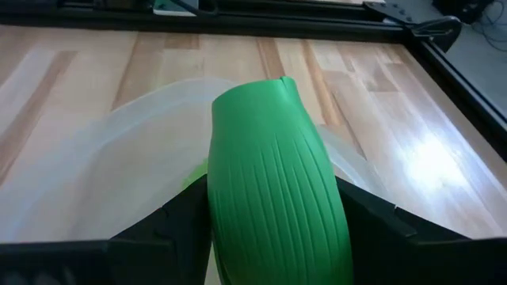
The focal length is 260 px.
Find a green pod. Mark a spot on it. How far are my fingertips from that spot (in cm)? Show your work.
Where the fingertips would meet: pixel (278, 185), depth ≈ 10.9 cm
Green pod: pixel (282, 242), depth ≈ 6.9 cm
Ahead = object depth - fingertip depth = 6.9 - 10.9 = -4.0 cm
Right of the fingertips ≈ -0.3 cm
Down from the fingertips ≈ 0.8 cm
Total distance = √(ahead² + right² + down²) = √((-4.0)² + (-0.3)² + 0.8²) = 4.1 cm
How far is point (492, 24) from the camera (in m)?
2.513
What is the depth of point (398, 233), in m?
0.062
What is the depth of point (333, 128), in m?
0.236
